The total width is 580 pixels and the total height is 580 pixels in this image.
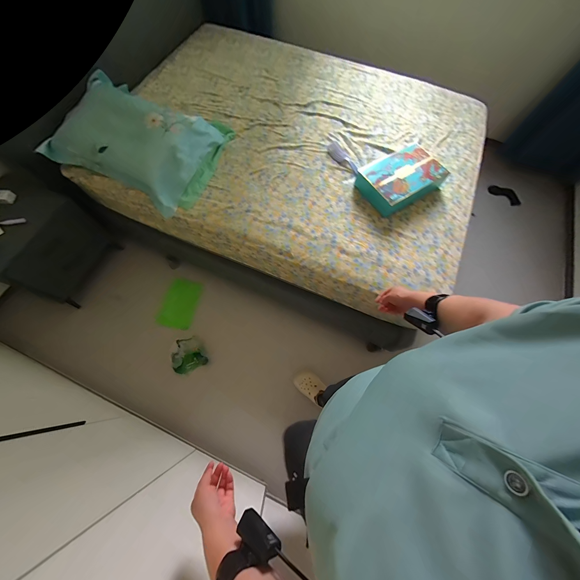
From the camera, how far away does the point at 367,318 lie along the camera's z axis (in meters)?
1.240

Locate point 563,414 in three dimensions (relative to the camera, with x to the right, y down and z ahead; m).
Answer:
(0.180, 0.082, 0.161)

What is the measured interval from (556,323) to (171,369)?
142.1cm

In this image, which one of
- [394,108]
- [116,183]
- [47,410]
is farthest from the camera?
[394,108]

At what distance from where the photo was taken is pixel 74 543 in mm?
451

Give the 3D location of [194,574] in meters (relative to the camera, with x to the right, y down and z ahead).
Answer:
(-0.200, 0.592, 0.511)

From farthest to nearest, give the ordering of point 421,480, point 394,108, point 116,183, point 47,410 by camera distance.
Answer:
point 394,108
point 116,183
point 47,410
point 421,480

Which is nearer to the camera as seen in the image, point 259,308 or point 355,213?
point 355,213

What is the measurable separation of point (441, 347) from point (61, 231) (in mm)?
1614

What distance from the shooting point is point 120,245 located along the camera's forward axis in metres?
1.400

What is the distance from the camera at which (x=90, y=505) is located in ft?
2.406

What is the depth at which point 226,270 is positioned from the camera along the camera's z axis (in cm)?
134.6

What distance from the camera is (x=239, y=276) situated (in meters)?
1.334

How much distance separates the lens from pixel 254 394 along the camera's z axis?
1.373 m

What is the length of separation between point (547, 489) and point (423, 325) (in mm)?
389

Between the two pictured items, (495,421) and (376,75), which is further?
(376,75)

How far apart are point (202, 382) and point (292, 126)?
1.443 metres

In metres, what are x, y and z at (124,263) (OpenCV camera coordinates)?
(-0.926, -0.150, 1.371)

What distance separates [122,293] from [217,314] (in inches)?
20.11

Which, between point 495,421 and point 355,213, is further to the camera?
point 355,213

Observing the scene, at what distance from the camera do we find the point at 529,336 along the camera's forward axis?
0.212 metres

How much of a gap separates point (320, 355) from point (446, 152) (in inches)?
49.56

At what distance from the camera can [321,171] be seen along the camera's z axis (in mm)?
1187
